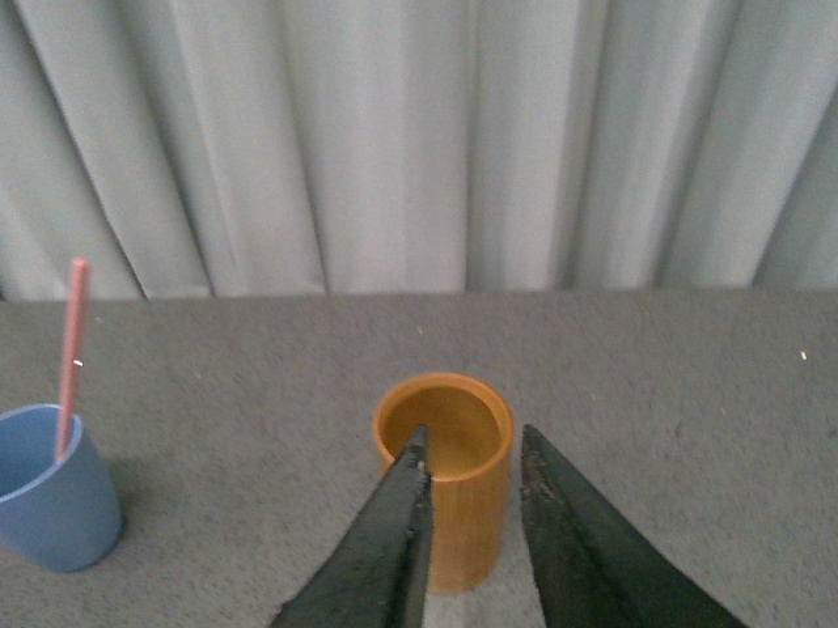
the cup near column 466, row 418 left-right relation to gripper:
right
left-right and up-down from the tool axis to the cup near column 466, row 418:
right: 2.1 cm, then down: 14.8 cm
